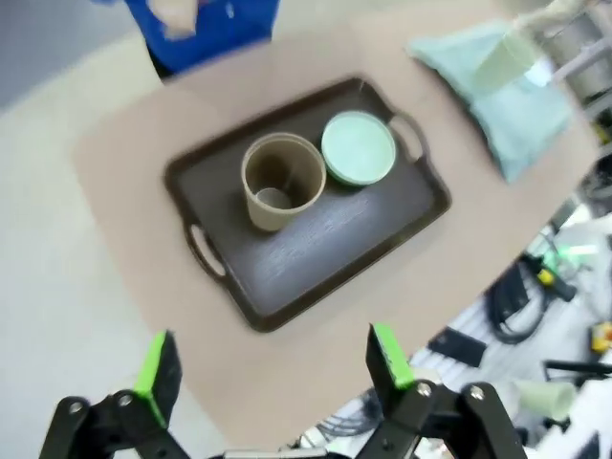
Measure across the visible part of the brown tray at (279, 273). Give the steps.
True span ~ 28.2 cm
Edge pixels: (260, 117), (357, 273)
Span in pixels = sqrt((357 - 260)**2 + (273 - 117)**2) = 184 px
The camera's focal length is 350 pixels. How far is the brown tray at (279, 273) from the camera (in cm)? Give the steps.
Depth = focal length * true span / span in pixels = 350 * 28.2 / 184 = 53.6 cm
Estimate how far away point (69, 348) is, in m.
0.79
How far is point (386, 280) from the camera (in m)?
0.53
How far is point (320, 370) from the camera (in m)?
0.48
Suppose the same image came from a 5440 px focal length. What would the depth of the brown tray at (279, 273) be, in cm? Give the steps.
Depth = focal length * true span / span in pixels = 5440 * 28.2 / 184 = 833.7 cm
